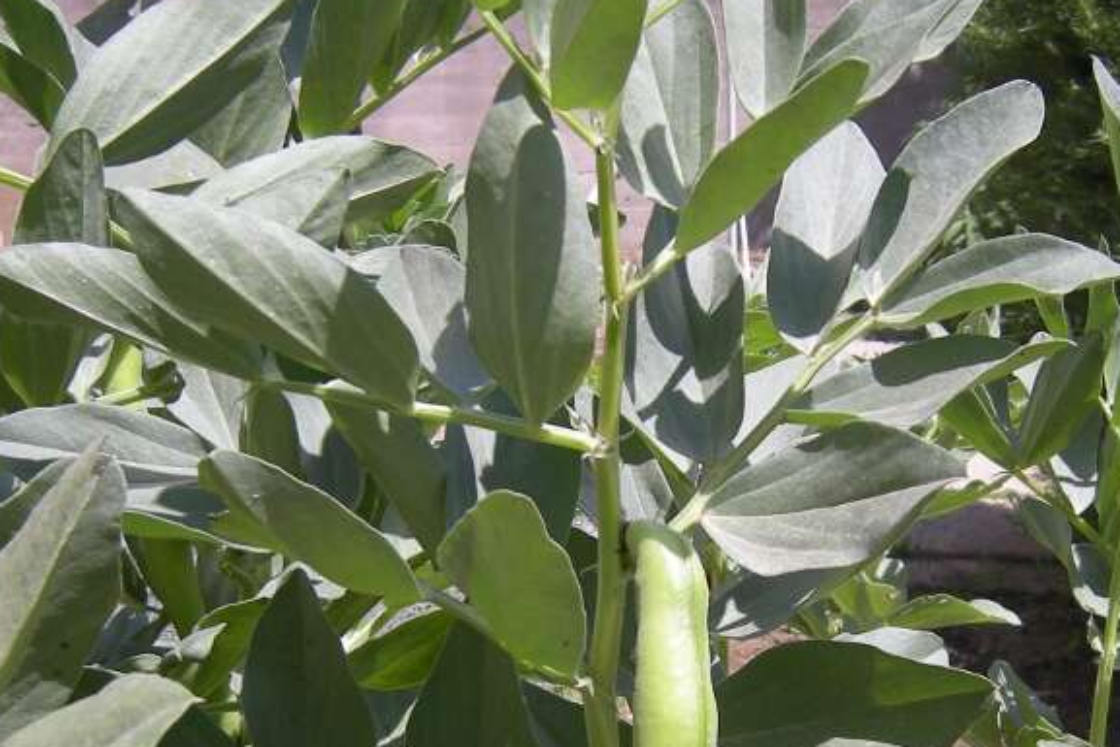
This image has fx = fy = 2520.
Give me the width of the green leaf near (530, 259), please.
2.7 centimetres, roughly.
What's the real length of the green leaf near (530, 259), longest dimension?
I'd say 7.1 centimetres.
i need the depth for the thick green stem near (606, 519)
Estimated at 57.4 centimetres.
